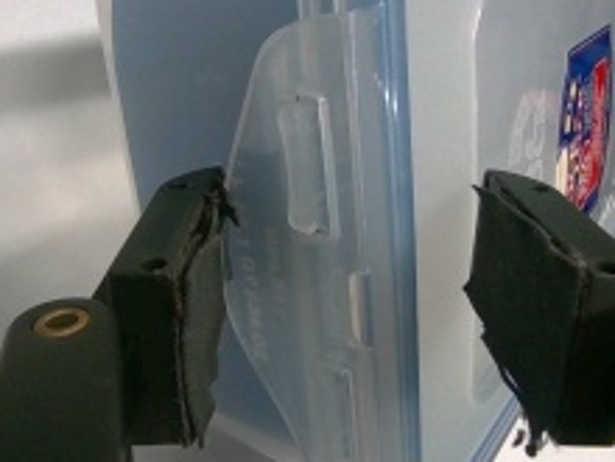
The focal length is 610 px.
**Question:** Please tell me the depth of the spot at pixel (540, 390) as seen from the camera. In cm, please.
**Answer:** Looks like 8 centimetres.

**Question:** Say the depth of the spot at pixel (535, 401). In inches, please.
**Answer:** It's 3 inches away.

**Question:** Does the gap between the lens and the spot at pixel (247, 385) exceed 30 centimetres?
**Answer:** No

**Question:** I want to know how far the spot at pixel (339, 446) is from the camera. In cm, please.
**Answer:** It's 12 centimetres away.

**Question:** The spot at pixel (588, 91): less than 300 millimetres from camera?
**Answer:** Yes

